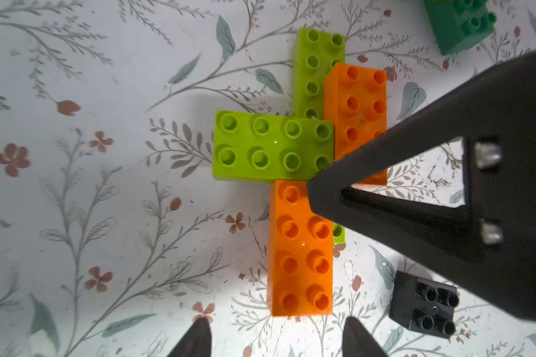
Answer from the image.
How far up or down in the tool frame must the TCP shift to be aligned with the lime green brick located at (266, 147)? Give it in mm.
51 mm up.

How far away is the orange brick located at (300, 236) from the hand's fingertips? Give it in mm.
Approx. 41 mm.

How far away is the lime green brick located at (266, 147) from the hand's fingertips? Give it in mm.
Approx. 79 mm.

